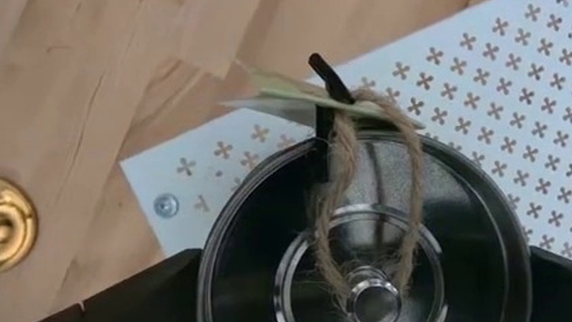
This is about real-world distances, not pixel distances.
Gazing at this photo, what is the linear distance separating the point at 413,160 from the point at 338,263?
0.027 meters

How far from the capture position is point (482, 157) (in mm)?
185

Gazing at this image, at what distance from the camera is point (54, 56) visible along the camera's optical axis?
313mm

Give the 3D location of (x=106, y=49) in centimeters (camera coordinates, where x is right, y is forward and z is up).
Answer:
(-12.1, 31.4, 7.5)

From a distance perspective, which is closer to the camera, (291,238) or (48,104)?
(291,238)

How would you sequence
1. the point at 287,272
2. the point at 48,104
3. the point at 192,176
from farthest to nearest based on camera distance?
the point at 48,104, the point at 192,176, the point at 287,272

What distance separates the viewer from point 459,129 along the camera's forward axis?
0.606ft

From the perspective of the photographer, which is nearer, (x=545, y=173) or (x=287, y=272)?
(x=287, y=272)

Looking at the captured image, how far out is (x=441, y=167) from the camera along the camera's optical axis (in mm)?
96

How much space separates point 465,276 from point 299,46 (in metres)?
0.251

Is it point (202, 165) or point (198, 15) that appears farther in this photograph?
point (198, 15)

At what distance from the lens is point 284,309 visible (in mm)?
93

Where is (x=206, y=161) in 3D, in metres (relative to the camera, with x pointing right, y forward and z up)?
(-0.031, 0.179, -0.001)

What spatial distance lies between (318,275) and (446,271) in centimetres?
2.9

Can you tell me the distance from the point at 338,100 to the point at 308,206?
0.025 m

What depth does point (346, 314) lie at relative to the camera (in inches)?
3.48

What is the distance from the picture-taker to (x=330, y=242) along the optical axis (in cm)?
9.2

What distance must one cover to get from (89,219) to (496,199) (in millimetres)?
286

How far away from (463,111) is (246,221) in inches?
5.00

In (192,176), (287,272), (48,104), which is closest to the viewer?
(287,272)

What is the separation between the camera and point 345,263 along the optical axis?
0.091 meters

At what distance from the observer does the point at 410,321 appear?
92 millimetres

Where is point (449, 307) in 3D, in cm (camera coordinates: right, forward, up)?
(3.6, 9.2, -3.2)
